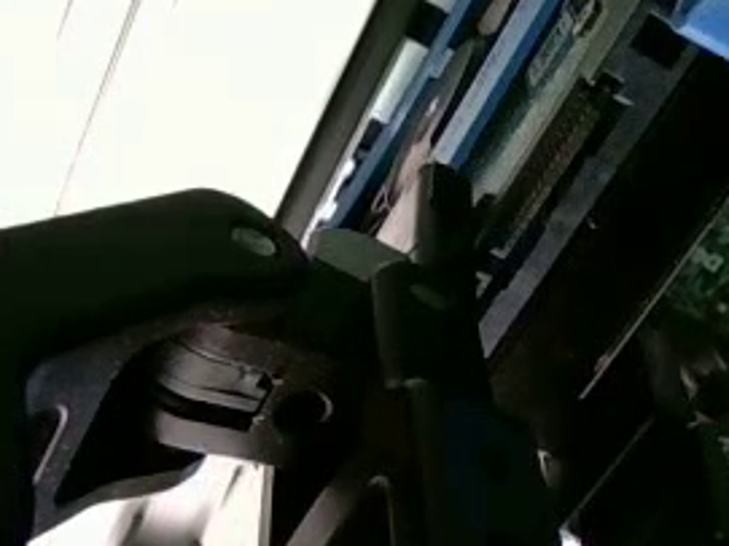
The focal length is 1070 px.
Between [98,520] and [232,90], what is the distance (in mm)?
256

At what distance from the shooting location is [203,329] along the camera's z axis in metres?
0.105

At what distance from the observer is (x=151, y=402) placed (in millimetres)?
108

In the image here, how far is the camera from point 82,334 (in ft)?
0.296

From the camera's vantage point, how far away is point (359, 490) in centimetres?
10.0

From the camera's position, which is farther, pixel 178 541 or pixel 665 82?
pixel 178 541

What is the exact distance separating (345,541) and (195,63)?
395 mm

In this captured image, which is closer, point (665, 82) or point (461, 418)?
point (461, 418)

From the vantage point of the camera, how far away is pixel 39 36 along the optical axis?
47.2 cm

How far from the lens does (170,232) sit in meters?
0.106

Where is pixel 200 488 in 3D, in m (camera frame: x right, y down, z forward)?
(-0.085, 0.113, 0.558)

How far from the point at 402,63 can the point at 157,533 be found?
36.8 cm

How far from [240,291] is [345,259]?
2.4cm

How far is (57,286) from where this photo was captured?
0.093 metres

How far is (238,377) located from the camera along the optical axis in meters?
0.110

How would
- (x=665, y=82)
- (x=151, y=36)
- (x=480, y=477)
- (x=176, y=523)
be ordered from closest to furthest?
(x=480, y=477)
(x=665, y=82)
(x=151, y=36)
(x=176, y=523)

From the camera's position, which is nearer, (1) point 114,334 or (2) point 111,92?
(1) point 114,334

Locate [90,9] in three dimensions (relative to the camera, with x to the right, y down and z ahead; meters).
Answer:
(-0.115, -0.110, 0.465)

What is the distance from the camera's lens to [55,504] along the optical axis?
9.7 centimetres

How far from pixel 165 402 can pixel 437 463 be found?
32 mm

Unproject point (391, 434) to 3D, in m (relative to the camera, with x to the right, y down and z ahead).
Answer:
(0.003, 0.015, 0.097)

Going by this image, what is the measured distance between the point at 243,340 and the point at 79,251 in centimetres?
1.8

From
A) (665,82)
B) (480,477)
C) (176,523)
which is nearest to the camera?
(480,477)
